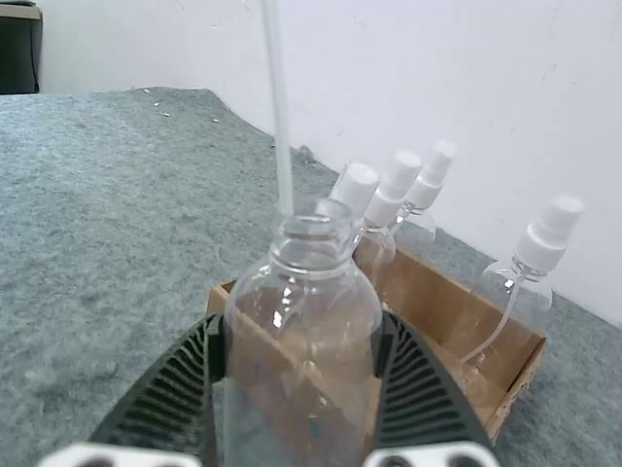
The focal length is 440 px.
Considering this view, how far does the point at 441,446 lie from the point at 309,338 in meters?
0.04

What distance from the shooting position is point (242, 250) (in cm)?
38.1

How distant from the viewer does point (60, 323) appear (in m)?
0.27

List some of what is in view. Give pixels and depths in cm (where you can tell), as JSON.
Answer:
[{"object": "cardboard box", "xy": [437, 303], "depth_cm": 32.6}, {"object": "clear bottle", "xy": [303, 322]}]

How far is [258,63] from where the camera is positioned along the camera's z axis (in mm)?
636

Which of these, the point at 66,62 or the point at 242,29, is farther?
the point at 66,62

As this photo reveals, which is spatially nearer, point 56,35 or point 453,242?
point 453,242

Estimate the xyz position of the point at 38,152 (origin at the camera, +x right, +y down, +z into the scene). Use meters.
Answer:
(-0.289, -0.084, 0.451)

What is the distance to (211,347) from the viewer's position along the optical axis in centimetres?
11.5

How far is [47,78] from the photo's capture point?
1117mm

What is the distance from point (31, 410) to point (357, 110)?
44.7 centimetres

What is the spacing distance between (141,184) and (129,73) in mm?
534

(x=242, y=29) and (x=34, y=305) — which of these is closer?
(x=34, y=305)

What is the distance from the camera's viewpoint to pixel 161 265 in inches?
13.49

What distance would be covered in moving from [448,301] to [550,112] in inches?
8.68

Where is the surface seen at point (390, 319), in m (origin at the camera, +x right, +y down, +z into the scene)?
(0.020, 0.025, 0.126)

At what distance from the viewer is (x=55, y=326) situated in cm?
27.1

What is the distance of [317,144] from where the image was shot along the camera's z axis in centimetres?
59.7
